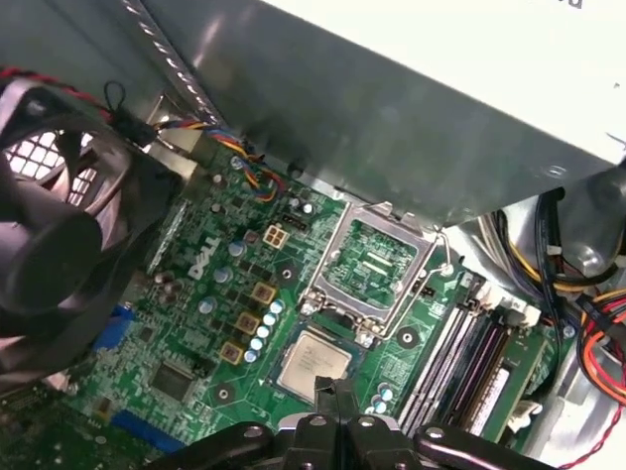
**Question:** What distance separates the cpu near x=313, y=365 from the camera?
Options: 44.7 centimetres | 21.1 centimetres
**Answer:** 21.1 centimetres

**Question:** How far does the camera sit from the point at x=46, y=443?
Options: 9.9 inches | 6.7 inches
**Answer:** 6.7 inches

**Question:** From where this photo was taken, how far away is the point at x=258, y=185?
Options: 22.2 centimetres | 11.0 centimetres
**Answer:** 22.2 centimetres

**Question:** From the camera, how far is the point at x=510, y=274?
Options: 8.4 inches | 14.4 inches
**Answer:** 8.4 inches

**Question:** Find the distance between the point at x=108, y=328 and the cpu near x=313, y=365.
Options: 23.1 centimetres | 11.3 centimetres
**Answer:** 11.3 centimetres

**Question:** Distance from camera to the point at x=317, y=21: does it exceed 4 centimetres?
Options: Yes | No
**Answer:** Yes

